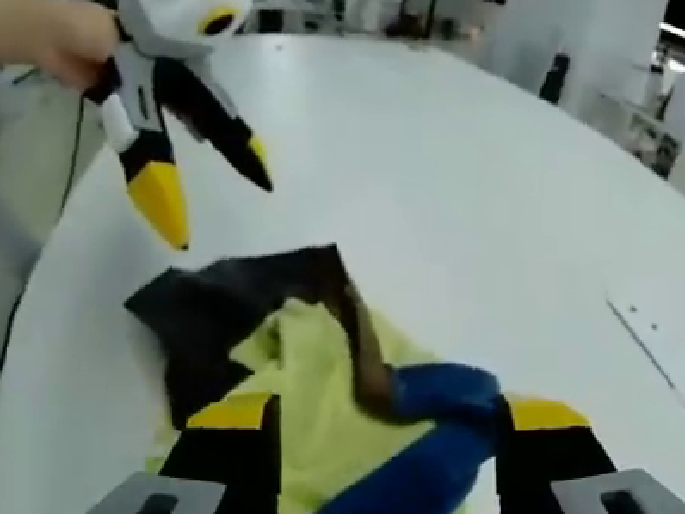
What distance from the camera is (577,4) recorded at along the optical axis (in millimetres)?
1758

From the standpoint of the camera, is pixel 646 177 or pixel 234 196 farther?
pixel 646 177

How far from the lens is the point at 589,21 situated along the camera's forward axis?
5.630 feet

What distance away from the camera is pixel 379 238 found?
0.355m

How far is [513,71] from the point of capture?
2.520 meters

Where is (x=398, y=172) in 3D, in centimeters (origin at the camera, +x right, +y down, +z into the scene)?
(7.2, -11.1, 46.7)

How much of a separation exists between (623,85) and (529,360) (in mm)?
2578

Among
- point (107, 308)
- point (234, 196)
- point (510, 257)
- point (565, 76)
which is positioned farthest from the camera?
point (565, 76)

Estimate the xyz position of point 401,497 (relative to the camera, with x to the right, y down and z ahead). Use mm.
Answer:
(20, 96, 120)

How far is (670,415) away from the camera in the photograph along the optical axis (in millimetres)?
198

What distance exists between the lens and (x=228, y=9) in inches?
7.26

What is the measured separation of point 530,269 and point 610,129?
114.58 inches

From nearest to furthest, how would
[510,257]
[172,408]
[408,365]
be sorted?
[172,408] → [408,365] → [510,257]

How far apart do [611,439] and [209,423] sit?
272 mm

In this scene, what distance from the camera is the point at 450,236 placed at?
1.207 ft

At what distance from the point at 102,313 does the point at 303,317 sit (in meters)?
0.170

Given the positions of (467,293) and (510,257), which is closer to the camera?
(467,293)

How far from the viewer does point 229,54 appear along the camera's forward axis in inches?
40.14

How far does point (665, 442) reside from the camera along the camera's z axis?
180 mm

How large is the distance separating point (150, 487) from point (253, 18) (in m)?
6.104

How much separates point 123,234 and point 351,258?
233mm

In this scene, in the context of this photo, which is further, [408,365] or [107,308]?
[107,308]

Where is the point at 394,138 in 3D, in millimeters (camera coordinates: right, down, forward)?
(81, -190, 558)
